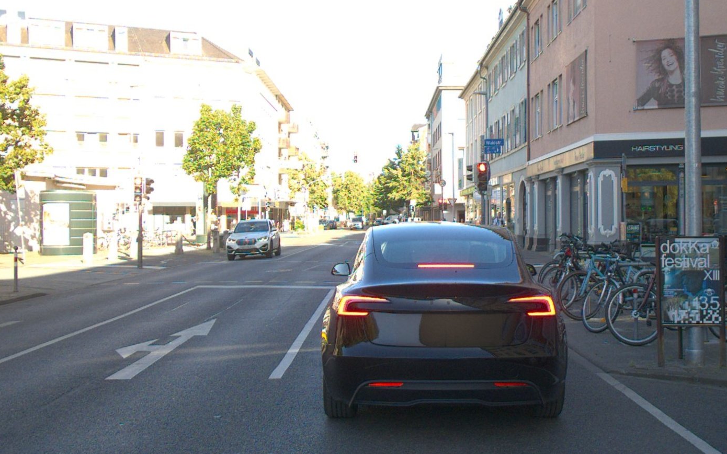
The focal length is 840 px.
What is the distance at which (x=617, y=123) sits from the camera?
26720 mm

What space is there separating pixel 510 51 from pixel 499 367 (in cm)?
4102

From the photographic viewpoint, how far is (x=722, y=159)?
2554 cm

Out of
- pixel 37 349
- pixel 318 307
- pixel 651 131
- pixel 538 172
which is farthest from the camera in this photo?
pixel 538 172

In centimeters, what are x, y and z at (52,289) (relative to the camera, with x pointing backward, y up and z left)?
(-2057, -142, 738)

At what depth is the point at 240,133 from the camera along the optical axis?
176 ft

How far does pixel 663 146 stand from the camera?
26118mm

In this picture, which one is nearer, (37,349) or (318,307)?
(37,349)

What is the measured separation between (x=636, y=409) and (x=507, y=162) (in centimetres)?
4060

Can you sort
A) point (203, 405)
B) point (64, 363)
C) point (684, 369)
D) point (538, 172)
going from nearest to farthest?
1. point (203, 405)
2. point (684, 369)
3. point (64, 363)
4. point (538, 172)

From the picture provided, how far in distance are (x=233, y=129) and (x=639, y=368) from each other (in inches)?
1514

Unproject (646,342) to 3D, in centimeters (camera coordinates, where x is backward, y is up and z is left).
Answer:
(-975, -129, -332)

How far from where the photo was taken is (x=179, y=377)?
27.4ft

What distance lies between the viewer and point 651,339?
976cm

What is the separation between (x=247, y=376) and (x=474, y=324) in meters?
3.27

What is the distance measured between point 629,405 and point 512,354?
1.81m

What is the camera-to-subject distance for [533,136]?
127 feet

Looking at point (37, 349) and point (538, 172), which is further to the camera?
point (538, 172)

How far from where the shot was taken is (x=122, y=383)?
26.4 feet

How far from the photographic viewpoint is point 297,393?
7562mm

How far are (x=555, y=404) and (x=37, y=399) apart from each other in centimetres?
438

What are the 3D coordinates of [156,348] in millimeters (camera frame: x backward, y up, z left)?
(-10111, -1361, 2426)

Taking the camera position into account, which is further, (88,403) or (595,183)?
(595,183)
